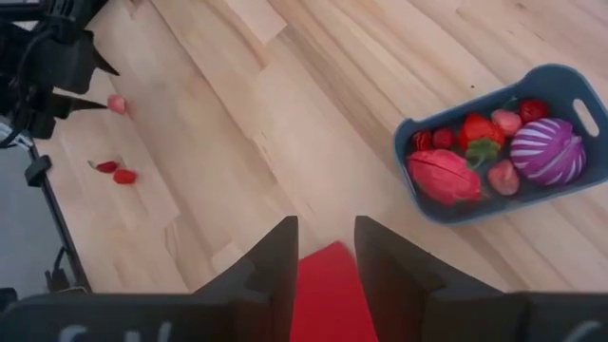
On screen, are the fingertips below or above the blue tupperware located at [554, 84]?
below
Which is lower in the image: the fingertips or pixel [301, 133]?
the fingertips
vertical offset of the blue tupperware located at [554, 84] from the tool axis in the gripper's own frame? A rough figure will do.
0.04 m up
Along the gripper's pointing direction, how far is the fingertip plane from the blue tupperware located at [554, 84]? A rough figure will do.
0.18 m
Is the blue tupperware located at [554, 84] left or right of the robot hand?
right
